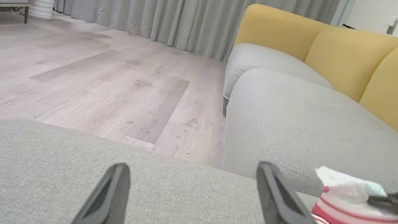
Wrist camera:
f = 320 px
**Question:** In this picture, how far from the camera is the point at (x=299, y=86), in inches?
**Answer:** 50.1 in.

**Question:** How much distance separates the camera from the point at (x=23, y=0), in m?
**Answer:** 2.539 m.

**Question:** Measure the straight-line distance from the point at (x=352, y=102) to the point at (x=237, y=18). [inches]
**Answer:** 93.3 in.

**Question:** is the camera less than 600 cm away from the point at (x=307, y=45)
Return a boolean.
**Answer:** True

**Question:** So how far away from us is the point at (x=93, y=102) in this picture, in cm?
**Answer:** 151.6 cm.

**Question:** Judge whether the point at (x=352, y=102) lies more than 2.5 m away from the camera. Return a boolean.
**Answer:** False

